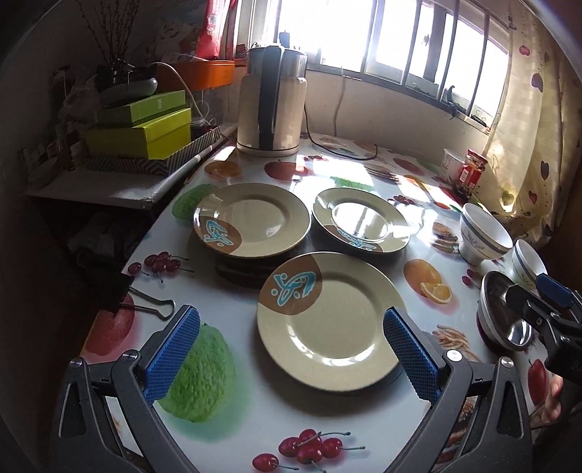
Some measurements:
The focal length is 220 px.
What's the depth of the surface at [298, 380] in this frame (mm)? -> It's 148 millimeters away.
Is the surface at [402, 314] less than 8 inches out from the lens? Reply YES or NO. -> YES
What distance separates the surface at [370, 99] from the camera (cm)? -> The depth is 55.6 centimeters.
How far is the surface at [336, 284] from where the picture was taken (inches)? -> Around 9.0 inches.
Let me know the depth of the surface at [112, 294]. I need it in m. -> It's 0.185 meters away.
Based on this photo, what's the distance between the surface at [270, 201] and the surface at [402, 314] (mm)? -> About 249 millimeters, straight-line.
